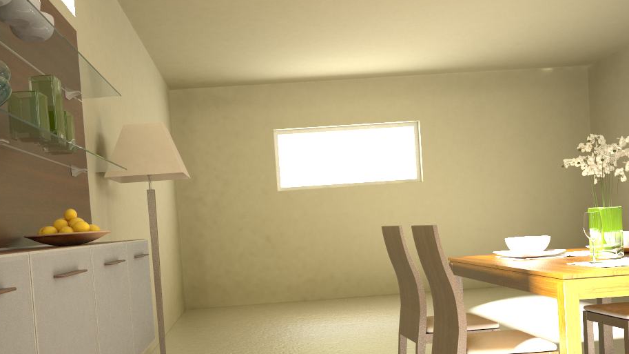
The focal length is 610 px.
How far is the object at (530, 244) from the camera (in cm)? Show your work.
Endpoints: (505, 243), (550, 241)
True size ≈ 24.5 cm
Apparent size = √((550 − 505)² + (243 − 241)²) = 45 px
Depth = focal length × true size ÷ apparent size = 610 × 24.5 ÷ 45 = 332.1 cm
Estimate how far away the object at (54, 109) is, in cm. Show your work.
Endpoints: (52, 74), (57, 135)
True size ≈ 23.8 cm
Apparent size = √((57 − 52)² + (135 − 74)²) = 61 px
Depth = focal length × true size ÷ apparent size = 610 × 23.8 ÷ 61 = 238.0 cm
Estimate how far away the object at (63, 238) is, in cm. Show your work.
Endpoints: (25, 237), (110, 231)
True size ≈ 34.9 cm
Apparent size = √((110 − 25)² + (237 − 231)²) = 85 px
Depth = focal length × true size ÷ apparent size = 610 × 34.9 ÷ 85 = 250.5 cm
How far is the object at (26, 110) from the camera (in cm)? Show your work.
Endpoints: (8, 101), (49, 121)
True size ≈ 16.6 cm
Apparent size = √((49 − 8)² + (121 − 101)²) = 46 px
Depth = focal length × true size ÷ apparent size = 610 × 16.6 ÷ 46 = 220.1 cm
